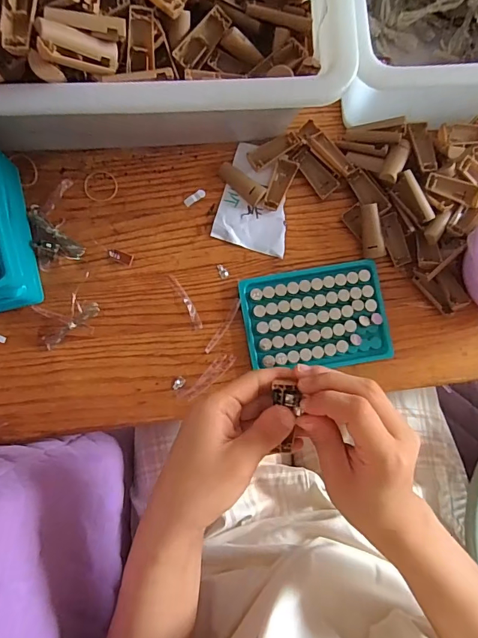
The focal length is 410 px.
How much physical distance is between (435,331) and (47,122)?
398mm

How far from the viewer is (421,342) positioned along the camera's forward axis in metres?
0.395

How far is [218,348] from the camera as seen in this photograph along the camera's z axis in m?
0.384

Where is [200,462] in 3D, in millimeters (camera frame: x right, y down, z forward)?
(-23, 86, 246)

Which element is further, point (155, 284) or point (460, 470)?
point (460, 470)

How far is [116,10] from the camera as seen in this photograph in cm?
27.2

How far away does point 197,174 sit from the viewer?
0.398 meters

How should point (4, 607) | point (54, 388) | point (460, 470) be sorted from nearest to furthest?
point (4, 607)
point (54, 388)
point (460, 470)

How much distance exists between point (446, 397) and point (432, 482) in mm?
144

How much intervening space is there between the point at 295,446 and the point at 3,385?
10.51 inches

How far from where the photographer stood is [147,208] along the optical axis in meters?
0.393

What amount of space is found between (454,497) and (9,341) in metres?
0.463

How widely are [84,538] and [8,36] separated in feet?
1.171

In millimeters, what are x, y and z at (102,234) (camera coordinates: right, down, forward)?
(-128, -79, 387)

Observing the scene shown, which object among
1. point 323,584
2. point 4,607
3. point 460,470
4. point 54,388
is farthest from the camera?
point 460,470

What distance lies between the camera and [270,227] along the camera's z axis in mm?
395

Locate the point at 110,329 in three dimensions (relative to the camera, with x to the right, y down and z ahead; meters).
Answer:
(-0.118, 0.009, 0.381)

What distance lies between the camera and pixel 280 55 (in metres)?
0.308

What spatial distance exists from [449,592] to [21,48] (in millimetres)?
430

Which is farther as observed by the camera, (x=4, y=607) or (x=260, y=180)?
(x=260, y=180)

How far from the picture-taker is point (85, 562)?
32.8 centimetres

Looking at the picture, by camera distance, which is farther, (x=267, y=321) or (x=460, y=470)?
(x=460, y=470)

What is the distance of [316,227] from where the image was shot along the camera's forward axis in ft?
1.312
